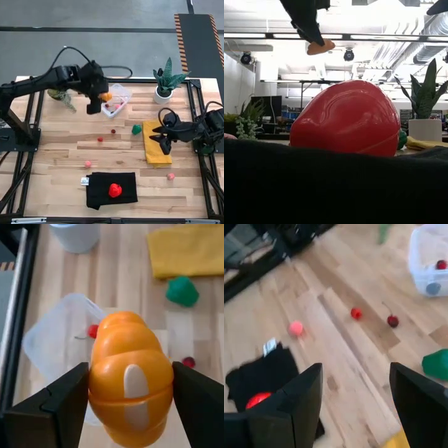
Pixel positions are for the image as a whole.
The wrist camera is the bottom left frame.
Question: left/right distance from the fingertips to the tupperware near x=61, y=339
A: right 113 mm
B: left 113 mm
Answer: B

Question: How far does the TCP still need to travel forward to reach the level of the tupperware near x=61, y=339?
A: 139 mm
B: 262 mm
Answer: B

